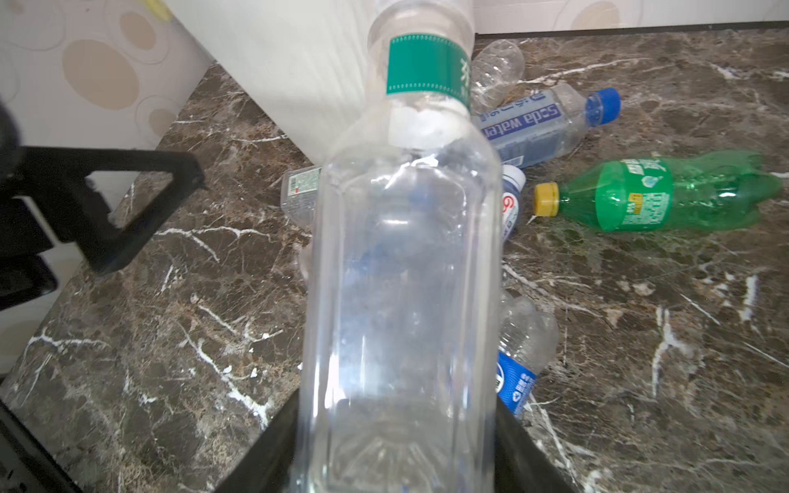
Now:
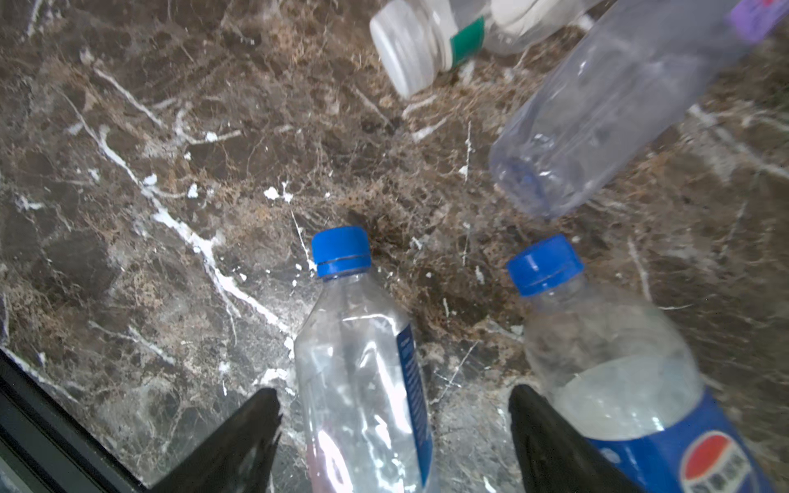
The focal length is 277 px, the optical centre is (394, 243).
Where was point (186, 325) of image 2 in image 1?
hidden
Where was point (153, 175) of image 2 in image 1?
[229, 366]
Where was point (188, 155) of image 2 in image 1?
[251, 350]
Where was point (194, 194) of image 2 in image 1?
[254, 374]
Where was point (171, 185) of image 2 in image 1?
[241, 371]
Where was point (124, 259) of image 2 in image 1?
[207, 429]
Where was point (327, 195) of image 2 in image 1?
hidden
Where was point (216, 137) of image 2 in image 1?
[268, 335]
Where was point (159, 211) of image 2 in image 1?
[232, 390]
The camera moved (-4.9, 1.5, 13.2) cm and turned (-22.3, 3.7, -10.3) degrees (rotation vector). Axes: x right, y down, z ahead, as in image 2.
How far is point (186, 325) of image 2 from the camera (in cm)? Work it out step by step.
Match in image 1: hidden, so can't triangulate
Estimated depth ≈ 19.8 cm
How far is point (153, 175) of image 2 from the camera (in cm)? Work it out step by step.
Match in image 1: (229, 366)
Lens distortion: small, but non-square pixels can throw off triangulation
Estimated depth ≈ 20.8 cm
